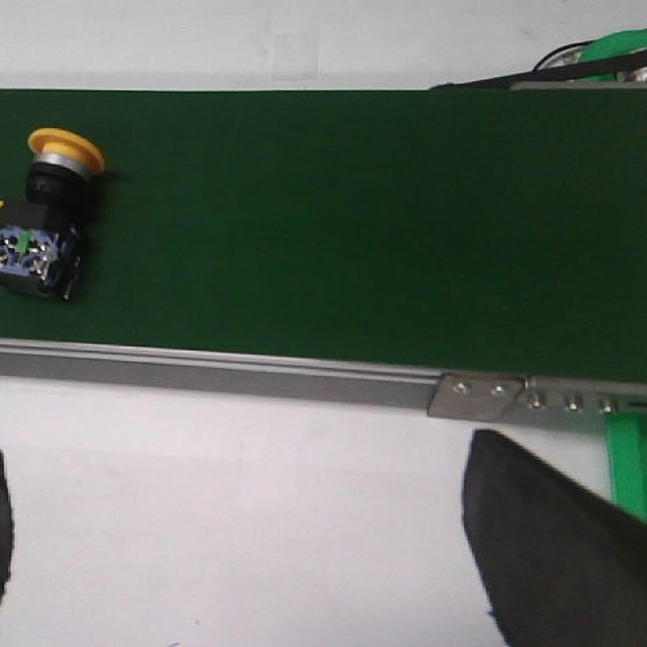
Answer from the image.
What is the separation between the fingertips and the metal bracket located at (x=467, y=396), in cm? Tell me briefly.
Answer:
20.3 cm in a straight line.
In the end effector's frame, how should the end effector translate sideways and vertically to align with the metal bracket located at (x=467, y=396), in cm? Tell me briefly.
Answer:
Move the gripper 10.2 cm right and 6.8 cm down.
